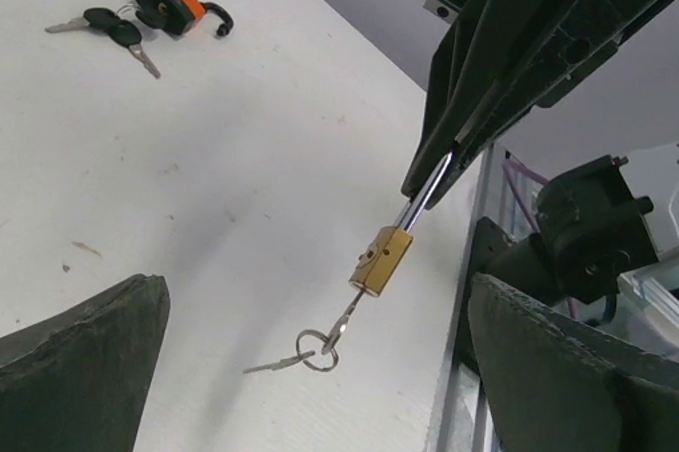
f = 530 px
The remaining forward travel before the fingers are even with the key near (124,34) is 263 mm.
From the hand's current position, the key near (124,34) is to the left.
